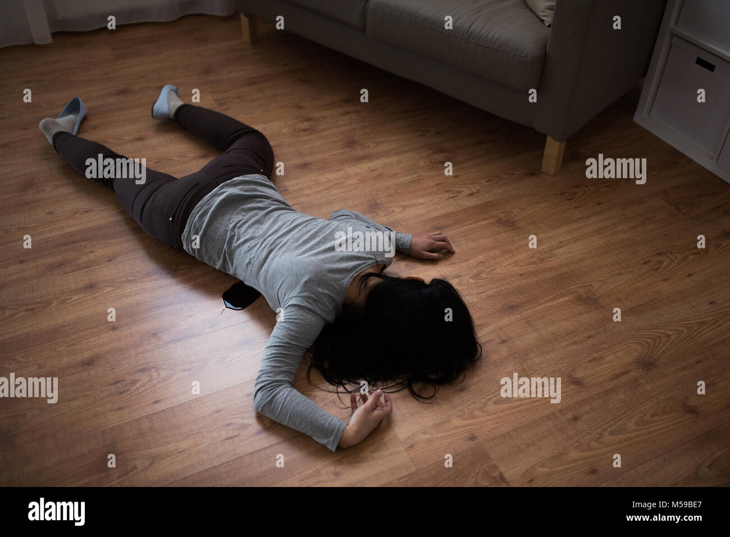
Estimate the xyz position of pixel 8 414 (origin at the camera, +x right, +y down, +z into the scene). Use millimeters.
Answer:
(-798, 327, 1422)

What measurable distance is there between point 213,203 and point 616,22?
50.9 inches

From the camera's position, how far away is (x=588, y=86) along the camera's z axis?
6.37 ft

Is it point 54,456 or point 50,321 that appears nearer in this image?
point 54,456

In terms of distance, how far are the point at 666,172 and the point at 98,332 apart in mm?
1806

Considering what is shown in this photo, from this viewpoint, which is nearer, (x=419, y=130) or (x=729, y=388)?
(x=729, y=388)

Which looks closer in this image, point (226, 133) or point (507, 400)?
point (507, 400)

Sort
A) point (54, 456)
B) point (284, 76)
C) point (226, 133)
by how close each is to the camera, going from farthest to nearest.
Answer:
point (284, 76), point (226, 133), point (54, 456)

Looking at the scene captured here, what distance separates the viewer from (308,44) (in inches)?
108

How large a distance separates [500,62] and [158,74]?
4.59 feet

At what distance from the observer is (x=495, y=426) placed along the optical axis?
1408 millimetres

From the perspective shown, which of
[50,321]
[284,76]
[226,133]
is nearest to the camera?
[50,321]

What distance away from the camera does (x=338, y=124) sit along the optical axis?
7.51 ft

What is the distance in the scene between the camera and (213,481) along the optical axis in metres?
1.31

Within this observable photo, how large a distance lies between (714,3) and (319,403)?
1.69 metres

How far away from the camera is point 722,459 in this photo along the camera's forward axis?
1339 millimetres

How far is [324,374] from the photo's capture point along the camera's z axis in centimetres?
150

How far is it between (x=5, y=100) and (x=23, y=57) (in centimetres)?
35

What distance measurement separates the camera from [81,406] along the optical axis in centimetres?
144

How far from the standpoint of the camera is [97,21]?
2795mm

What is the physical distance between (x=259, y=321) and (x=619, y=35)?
139 cm

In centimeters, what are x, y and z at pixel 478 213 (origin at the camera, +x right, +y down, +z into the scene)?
(35, -17, 195)

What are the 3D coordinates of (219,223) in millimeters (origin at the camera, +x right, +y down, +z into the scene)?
(-381, -117, 1664)
